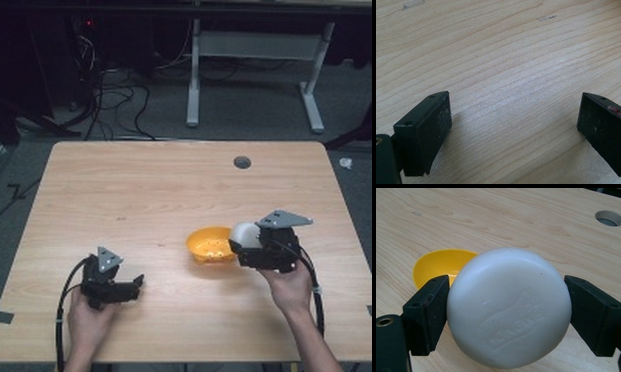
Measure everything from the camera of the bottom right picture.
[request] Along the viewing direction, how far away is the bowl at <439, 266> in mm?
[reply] Roughly 194 mm
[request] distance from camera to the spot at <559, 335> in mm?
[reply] Roughly 83 mm
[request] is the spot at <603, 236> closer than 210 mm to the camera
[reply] No
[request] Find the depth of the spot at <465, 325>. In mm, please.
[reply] Roughly 80 mm
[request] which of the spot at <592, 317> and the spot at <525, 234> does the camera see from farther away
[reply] The spot at <525, 234>
